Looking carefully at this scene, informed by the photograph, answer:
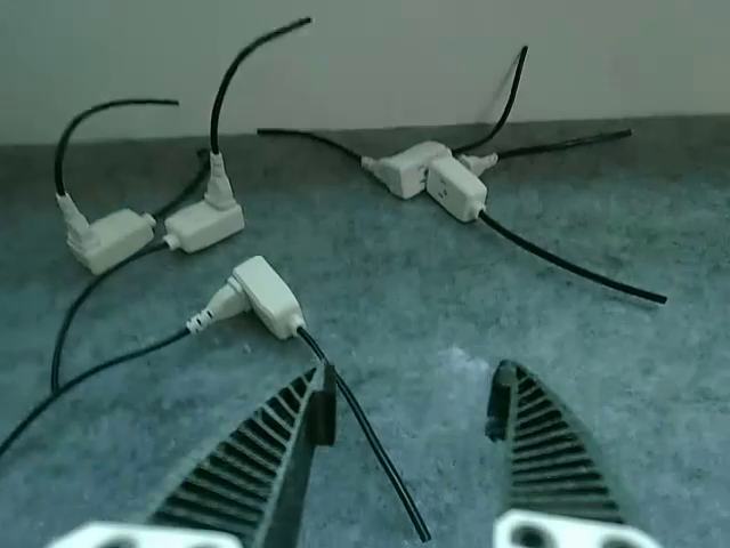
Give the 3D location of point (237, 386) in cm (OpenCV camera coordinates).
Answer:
(-7.4, 5.9, 27.2)

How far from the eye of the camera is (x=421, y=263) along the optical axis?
0.327 meters

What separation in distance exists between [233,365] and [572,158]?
0.288 meters

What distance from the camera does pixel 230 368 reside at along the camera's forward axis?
0.281 m

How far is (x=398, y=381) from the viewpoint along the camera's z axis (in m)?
0.269

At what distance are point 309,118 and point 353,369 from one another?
27.9cm

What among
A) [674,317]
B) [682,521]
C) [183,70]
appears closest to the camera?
[682,521]

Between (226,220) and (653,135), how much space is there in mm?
332

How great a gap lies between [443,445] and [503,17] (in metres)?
0.336

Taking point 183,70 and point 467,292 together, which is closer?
point 467,292

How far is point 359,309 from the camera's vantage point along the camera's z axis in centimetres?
30.3

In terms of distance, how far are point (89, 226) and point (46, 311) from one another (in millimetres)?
60

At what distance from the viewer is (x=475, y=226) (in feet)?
1.139

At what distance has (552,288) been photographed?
0.305 m

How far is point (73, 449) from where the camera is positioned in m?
0.254

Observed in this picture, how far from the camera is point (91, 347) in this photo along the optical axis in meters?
0.296

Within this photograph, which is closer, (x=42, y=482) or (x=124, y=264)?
(x=42, y=482)

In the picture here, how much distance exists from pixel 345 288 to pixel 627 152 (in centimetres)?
24.6

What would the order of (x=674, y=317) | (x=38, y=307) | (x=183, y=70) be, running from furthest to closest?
1. (x=183, y=70)
2. (x=38, y=307)
3. (x=674, y=317)

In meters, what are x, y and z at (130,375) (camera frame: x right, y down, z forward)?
(-0.135, 0.055, 0.282)

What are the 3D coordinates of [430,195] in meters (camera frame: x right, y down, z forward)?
(0.038, -0.057, 0.374)

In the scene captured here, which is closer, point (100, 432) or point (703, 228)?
point (100, 432)

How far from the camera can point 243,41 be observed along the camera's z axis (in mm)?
422
